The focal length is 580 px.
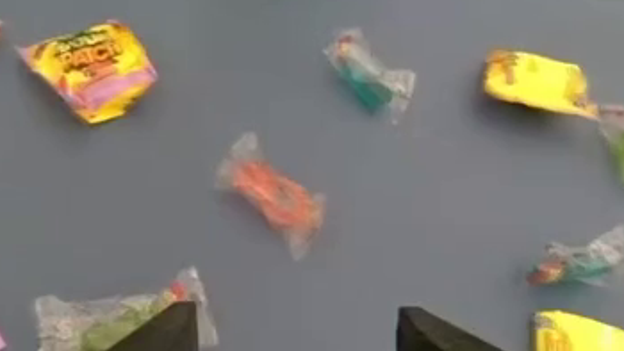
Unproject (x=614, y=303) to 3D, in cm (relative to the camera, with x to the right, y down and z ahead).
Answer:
(16.6, 7.2, 33.3)

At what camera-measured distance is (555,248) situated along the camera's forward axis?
323 millimetres

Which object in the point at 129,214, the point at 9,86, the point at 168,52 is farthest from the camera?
the point at 168,52

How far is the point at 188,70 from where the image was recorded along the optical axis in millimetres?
367

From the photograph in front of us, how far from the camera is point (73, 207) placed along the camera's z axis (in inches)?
11.19

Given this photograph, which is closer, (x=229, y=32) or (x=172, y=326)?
(x=172, y=326)

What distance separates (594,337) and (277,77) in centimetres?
23.6

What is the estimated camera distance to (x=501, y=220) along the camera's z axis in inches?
13.85

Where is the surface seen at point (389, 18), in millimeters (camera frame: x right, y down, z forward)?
(56, -116, 452)

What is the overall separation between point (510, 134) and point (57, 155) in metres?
0.286

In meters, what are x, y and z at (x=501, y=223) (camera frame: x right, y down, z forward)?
(0.110, 0.029, 0.351)

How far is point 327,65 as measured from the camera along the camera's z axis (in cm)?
40.3

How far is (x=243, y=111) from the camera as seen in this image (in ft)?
1.169

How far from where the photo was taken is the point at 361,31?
0.435 metres

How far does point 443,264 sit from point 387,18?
211mm

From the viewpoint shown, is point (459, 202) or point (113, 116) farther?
point (459, 202)

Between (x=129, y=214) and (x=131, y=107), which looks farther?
(x=131, y=107)

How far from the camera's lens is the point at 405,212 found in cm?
33.7

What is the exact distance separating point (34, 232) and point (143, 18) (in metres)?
0.179

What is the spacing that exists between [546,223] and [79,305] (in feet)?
0.884

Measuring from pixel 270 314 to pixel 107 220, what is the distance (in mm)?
95

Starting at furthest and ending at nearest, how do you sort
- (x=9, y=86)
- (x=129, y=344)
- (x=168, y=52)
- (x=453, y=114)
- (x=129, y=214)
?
(x=453, y=114), (x=168, y=52), (x=9, y=86), (x=129, y=214), (x=129, y=344)

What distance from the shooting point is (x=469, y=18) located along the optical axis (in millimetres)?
479
